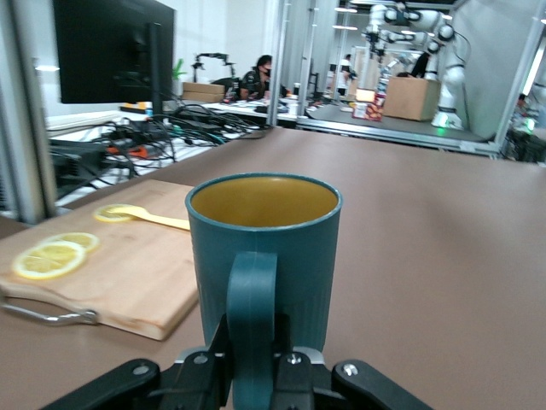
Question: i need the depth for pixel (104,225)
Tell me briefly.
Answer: It's roughly 416 millimeters from the lens.

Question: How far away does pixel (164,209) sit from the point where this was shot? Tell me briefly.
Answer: Maybe 477 millimeters.

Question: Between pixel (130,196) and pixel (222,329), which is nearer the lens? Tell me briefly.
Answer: Should be pixel (222,329).

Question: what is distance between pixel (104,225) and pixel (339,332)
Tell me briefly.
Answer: Around 311 millimeters.

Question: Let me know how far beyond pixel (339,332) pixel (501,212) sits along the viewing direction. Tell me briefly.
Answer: It's 382 millimeters deeper.

